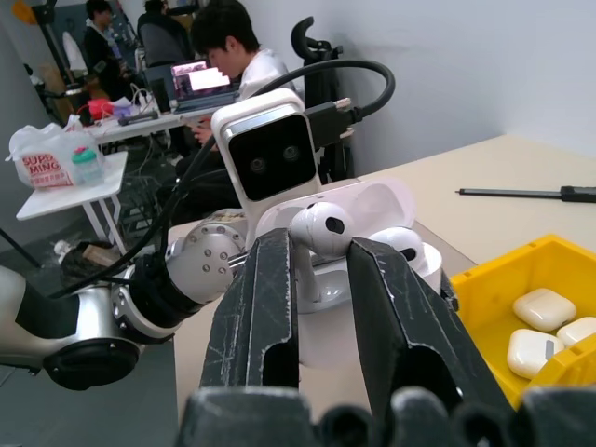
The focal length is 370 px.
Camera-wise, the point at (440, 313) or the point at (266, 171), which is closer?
point at (440, 313)
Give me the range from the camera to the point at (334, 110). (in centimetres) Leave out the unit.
19
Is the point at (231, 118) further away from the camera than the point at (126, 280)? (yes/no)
no
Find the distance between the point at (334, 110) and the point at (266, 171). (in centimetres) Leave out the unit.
5
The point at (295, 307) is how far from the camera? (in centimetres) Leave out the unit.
6
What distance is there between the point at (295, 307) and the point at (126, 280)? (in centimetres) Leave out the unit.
25
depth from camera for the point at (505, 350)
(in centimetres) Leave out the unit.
35
